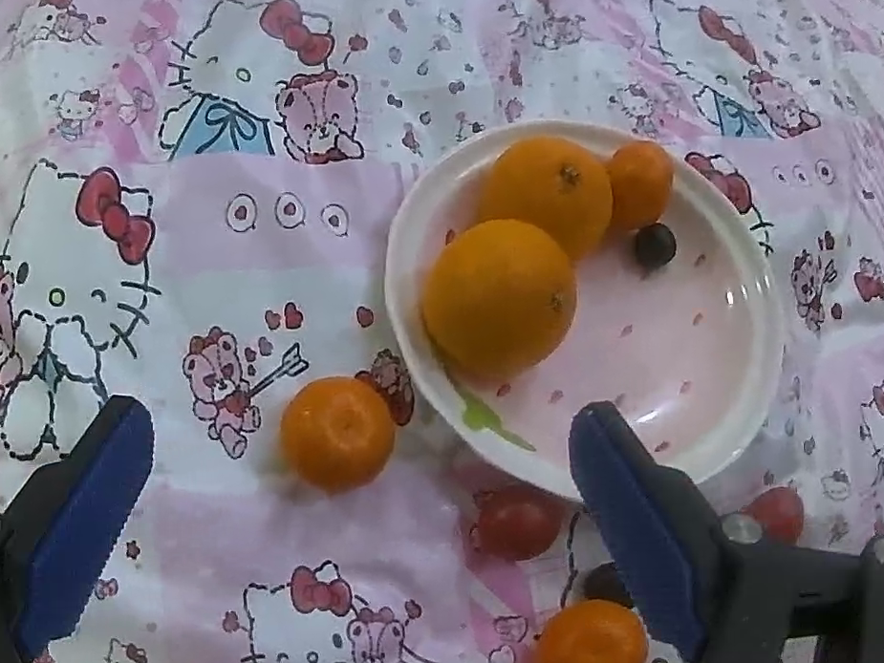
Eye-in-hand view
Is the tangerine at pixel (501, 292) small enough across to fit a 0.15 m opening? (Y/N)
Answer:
Y
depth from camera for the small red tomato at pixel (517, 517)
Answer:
About 20.3 cm from the camera.
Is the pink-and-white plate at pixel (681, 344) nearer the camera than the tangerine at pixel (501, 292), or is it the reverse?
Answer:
The tangerine.
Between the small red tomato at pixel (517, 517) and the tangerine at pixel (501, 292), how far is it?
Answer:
It's about 8.7 cm.
